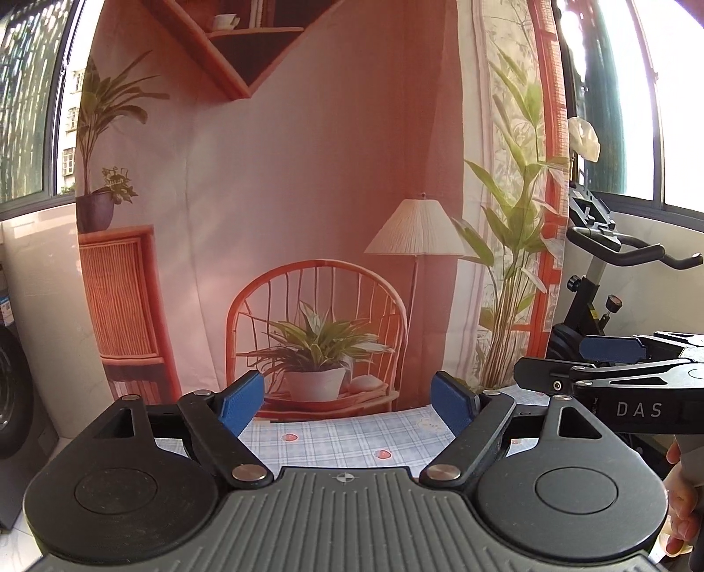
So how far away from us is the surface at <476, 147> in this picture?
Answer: approx. 66.3 cm
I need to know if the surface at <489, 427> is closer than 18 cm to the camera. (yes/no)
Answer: yes
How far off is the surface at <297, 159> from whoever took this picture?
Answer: approx. 59.8 cm
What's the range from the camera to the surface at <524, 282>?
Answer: approx. 80.7 cm
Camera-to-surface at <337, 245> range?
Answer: approx. 66.8 cm
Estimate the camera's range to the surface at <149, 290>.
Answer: approx. 60.4 cm
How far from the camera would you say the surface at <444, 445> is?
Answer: approx. 58.1 cm
